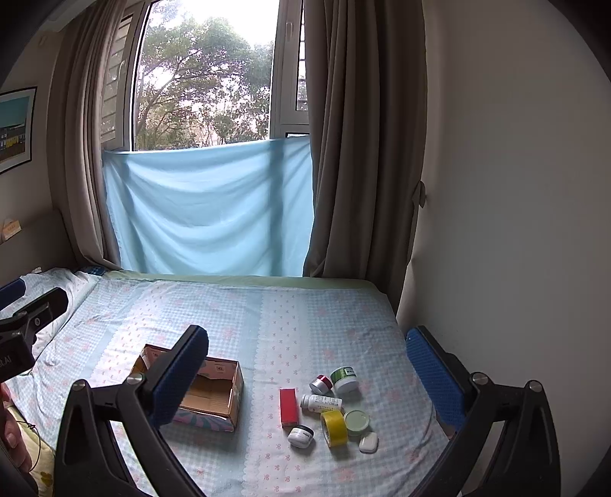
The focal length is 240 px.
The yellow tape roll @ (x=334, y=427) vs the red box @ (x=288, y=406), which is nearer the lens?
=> yellow tape roll
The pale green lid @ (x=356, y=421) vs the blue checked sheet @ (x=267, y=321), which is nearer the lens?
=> pale green lid
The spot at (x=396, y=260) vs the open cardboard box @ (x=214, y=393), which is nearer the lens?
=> open cardboard box @ (x=214, y=393)
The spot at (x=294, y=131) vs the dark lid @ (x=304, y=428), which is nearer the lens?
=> dark lid @ (x=304, y=428)
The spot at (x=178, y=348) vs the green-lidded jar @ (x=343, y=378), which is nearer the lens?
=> spot at (x=178, y=348)
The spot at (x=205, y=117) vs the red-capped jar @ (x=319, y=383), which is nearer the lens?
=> red-capped jar @ (x=319, y=383)
